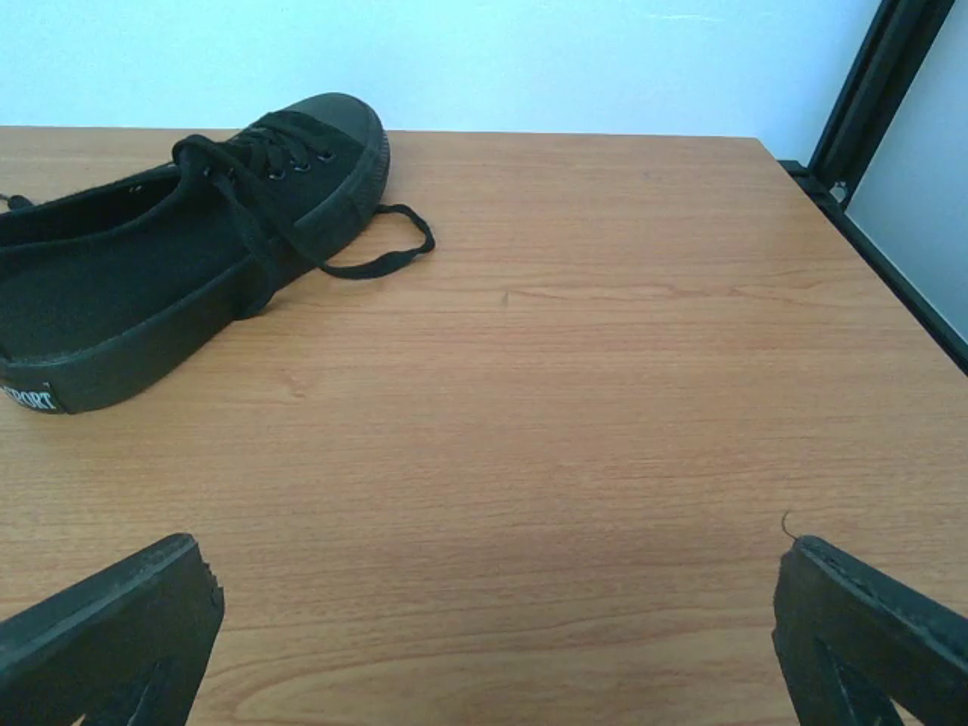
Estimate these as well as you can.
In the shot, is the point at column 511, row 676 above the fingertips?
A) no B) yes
A
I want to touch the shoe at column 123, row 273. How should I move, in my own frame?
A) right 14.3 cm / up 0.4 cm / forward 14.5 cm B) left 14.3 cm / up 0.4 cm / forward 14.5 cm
B
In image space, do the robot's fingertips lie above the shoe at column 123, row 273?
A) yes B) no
B
